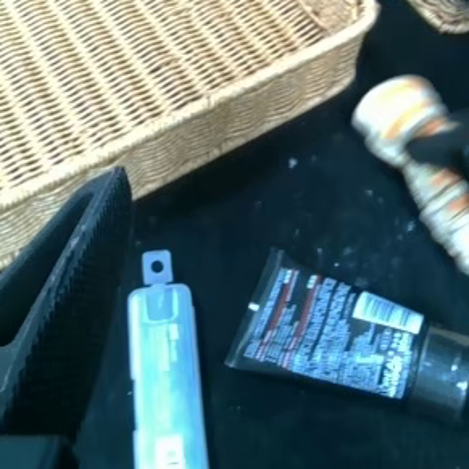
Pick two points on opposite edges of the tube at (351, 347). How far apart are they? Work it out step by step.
Real size ≈ 12.7 cm
Edge pixels: (249, 306), (466, 394)
Apparent size = √((466 - 249)² + (394 - 306)²) = 234 px
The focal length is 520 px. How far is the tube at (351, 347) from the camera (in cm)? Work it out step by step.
Distance = focal length × real size / apparent size = 520 × 12.7 / 234 = 28.2 cm
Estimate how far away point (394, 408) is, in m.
0.297
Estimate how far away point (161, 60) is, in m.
0.380
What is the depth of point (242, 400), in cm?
29.2
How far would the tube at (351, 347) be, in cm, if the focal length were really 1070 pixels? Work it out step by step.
Distance = focal length × real size / apparent size = 1070 × 12.7 / 234 = 58.1 cm
